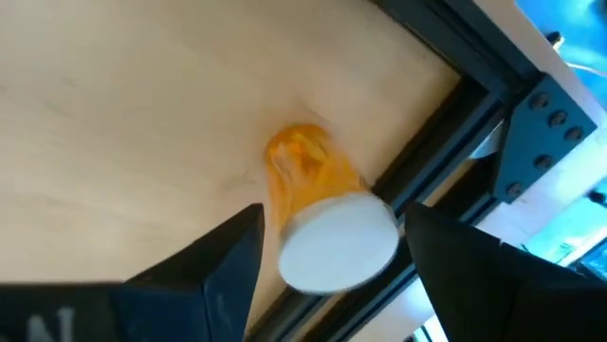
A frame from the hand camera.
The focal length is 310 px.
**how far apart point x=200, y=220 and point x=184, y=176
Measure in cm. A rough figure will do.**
Somewhere around 3cm.

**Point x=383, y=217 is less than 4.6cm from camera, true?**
No

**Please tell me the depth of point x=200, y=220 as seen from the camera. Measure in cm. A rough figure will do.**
Looks like 17cm.

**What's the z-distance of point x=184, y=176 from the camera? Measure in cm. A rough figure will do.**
Maybe 15cm.

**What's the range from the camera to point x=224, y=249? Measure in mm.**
73mm or so.

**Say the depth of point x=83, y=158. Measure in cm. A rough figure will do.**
13cm or so.

